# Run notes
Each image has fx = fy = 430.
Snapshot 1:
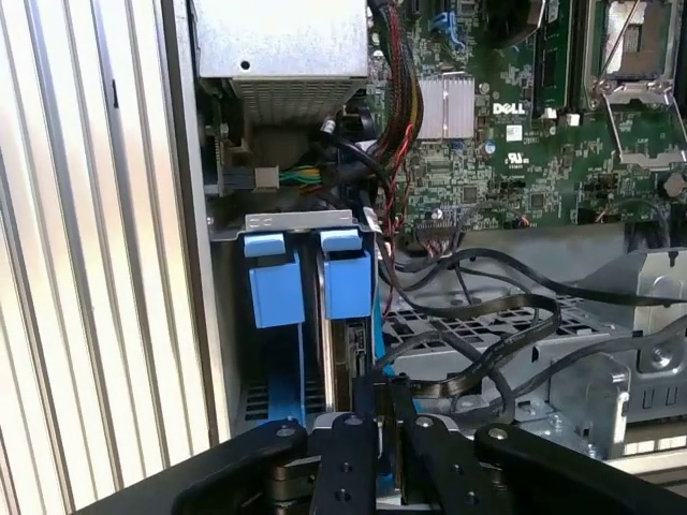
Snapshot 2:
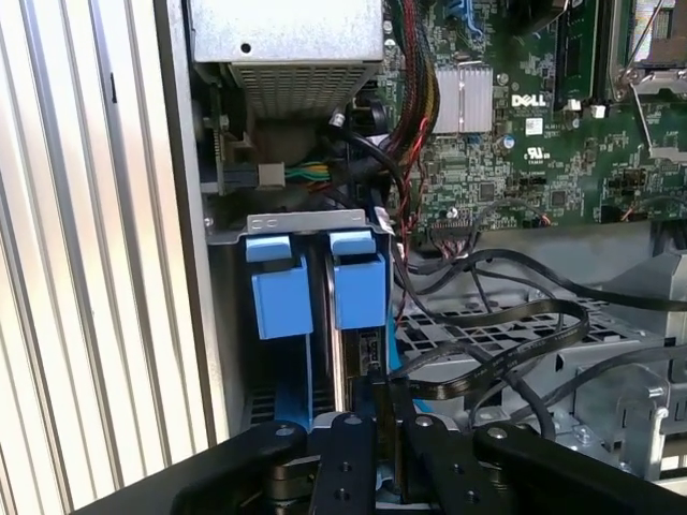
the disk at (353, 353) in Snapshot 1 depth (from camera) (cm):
19.4
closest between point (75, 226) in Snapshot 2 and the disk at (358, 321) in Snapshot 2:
disk at (358, 321) in Snapshot 2
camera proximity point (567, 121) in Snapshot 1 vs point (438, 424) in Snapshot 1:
point (438, 424) in Snapshot 1
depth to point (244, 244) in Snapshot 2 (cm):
16.0
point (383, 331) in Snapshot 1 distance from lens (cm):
29.4
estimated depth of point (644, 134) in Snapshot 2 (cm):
32.3
